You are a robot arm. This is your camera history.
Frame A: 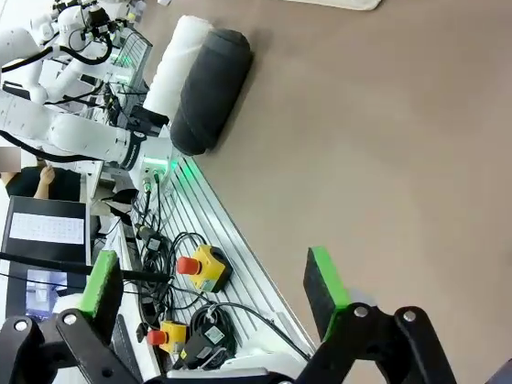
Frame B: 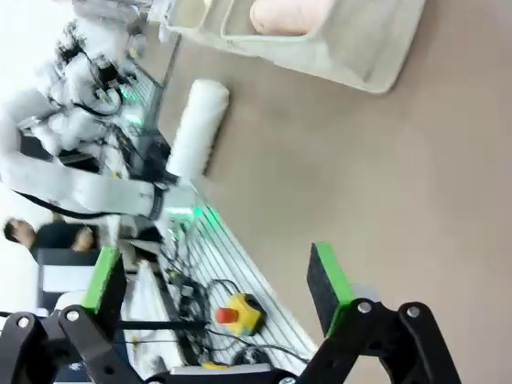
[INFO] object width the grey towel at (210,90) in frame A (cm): 8.7
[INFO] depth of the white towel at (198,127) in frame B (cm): 68.5
